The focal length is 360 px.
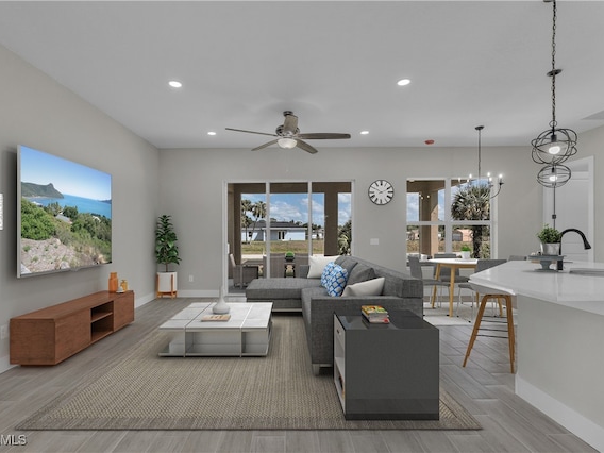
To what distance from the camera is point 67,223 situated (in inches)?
145

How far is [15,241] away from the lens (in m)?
3.10

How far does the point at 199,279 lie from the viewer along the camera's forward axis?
262 inches

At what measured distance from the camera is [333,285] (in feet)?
13.7

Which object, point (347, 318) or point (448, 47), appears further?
point (448, 47)

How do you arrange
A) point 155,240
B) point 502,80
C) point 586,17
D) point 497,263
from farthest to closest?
point 155,240 → point 497,263 → point 502,80 → point 586,17

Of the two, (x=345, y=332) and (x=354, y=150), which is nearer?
(x=345, y=332)

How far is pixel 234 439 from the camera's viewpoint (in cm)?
203

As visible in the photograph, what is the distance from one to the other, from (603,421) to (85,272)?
4.76 meters

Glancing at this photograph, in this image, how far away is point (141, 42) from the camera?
2938 millimetres

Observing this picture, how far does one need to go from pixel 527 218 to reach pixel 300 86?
17.2 feet

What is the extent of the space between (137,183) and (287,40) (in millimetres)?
3804

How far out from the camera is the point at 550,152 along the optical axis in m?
3.06

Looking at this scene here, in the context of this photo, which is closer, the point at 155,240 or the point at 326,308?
the point at 326,308

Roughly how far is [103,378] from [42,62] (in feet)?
9.59

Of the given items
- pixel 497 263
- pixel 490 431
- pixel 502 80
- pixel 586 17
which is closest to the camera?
pixel 490 431

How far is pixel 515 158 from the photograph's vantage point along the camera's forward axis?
6.72m

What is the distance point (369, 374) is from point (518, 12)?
2.78 m

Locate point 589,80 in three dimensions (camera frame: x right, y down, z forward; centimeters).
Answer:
(301, -153, 381)

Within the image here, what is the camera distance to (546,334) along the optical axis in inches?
93.3

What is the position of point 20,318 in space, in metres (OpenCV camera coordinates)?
(-2.43, 0.79, 3.02)

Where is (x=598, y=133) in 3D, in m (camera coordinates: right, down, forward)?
(4.64, -1.46, 5.70)

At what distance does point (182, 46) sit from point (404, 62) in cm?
201
